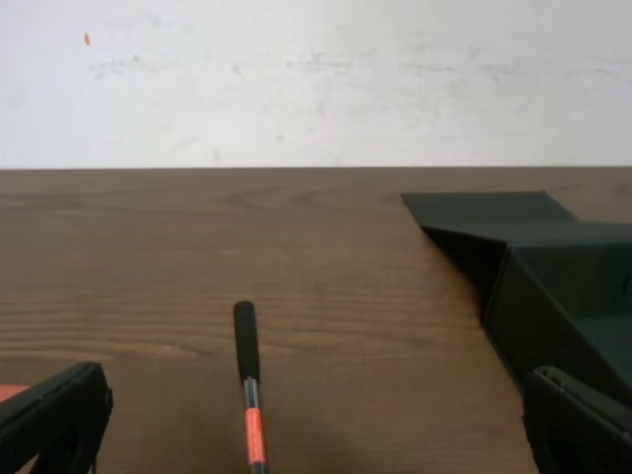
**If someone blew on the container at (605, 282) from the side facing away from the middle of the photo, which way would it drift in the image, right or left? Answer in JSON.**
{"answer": "left"}

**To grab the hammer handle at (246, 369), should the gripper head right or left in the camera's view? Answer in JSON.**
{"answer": "left"}

